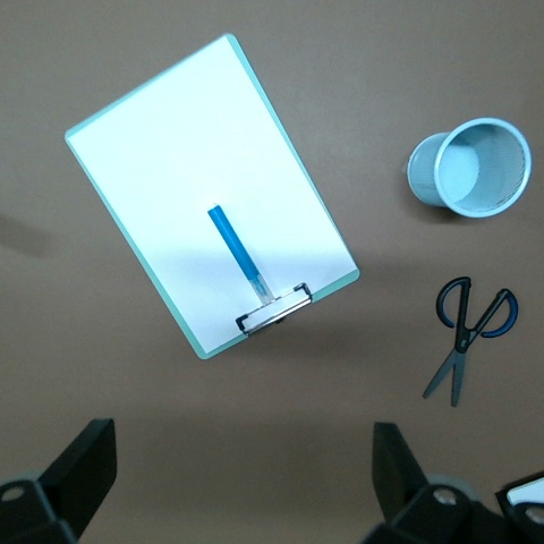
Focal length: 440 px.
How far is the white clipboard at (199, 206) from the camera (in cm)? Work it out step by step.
True size ≈ 22.1 cm
Edge pixels: (131, 245), (296, 153)
Size in the image = √((296 − 131)² + (245 − 153)²) = 189 px
Distance = focal length × true size ÷ size in the image = 440 × 22.1 ÷ 189 = 51.4 cm
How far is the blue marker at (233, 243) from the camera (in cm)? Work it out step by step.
True size ≈ 12.7 cm
Edge pixels: (213, 209), (269, 302)
Size in the image = √((269 − 213)² + (302 − 209)²) = 109 px
Distance = focal length × true size ÷ size in the image = 440 × 12.7 ÷ 109 = 51.3 cm
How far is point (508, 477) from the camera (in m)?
0.566
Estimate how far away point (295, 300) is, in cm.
52.1
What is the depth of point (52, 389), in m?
0.555
